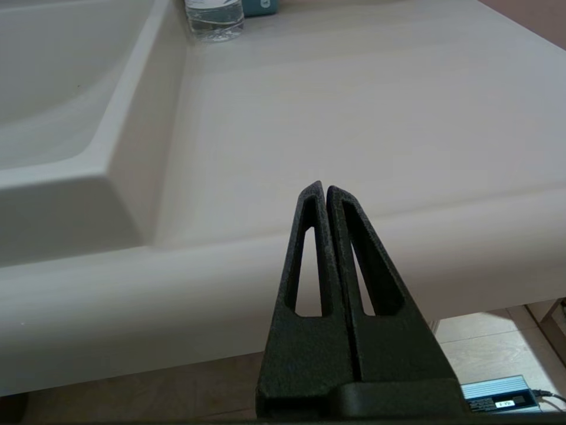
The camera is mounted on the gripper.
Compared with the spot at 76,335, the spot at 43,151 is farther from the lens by 0.192 m.
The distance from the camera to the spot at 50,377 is 0.214 m.
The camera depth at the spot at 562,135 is 0.254 m.
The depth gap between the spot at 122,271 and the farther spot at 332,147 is 0.069 m.
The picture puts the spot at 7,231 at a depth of 0.201 m.
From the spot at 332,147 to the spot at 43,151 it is 0.300 m.
